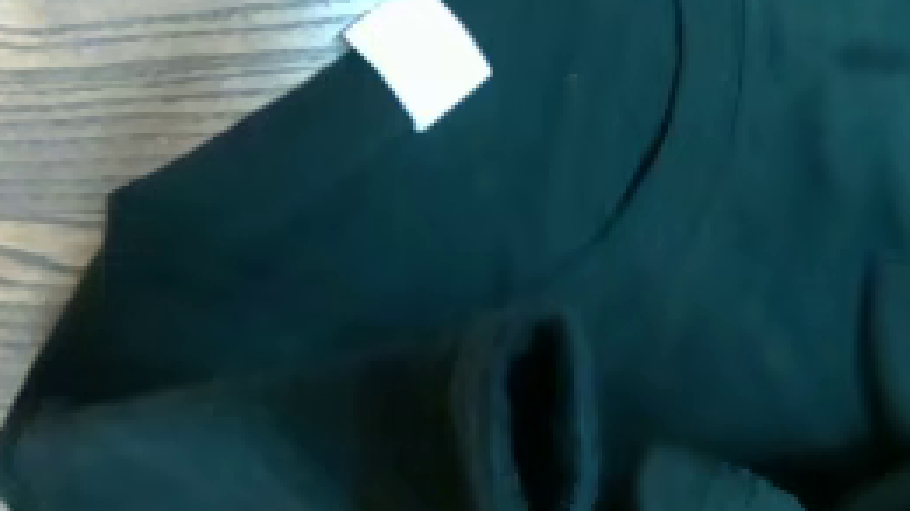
The white neck tag sits 12 in from the camera.
